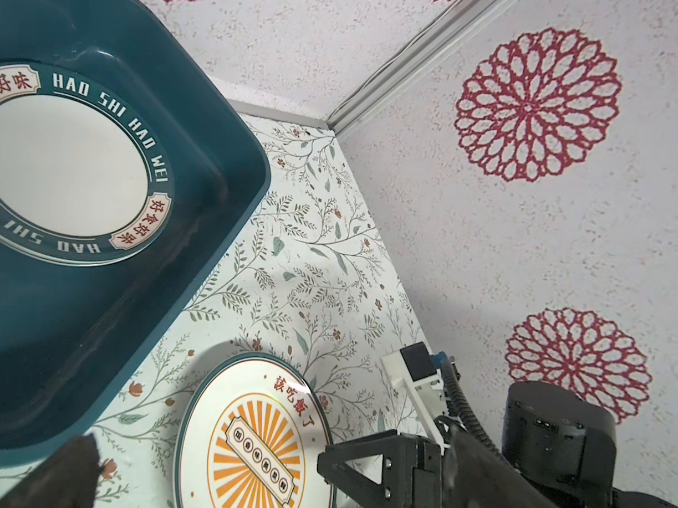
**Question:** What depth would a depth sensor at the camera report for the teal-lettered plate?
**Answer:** Around 272 millimeters.

